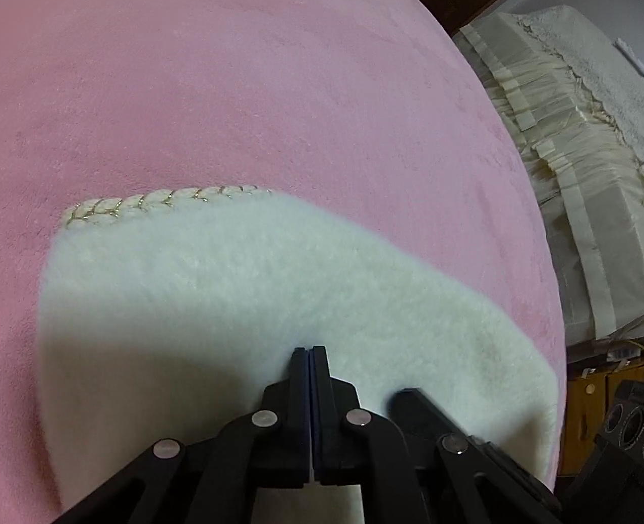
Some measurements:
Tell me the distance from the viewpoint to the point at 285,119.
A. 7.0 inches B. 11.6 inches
A
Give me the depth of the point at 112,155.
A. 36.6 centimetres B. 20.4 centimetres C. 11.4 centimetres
C
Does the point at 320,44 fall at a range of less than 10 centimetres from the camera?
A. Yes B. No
B
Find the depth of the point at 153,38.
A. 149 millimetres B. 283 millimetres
A
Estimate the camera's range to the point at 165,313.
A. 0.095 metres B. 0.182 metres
A
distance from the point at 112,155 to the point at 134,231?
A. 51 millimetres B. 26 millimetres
A
